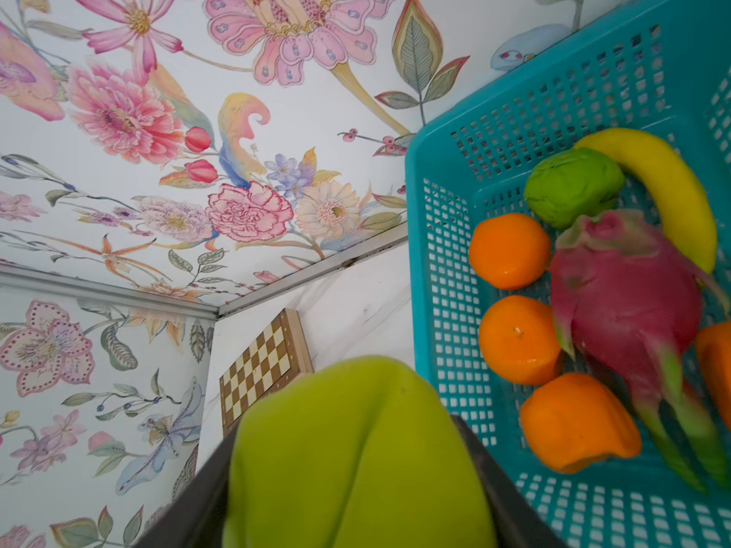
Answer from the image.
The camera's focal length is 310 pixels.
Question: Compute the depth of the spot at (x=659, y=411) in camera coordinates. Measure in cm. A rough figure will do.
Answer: It's 23 cm away.

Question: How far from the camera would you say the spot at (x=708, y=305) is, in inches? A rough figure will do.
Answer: 10 in, roughly.

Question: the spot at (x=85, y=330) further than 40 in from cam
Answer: no

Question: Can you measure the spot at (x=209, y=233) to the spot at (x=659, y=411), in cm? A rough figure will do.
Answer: 57 cm

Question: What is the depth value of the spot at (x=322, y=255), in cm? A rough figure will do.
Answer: About 58 cm.

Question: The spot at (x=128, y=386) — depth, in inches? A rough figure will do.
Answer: 26 in or so.

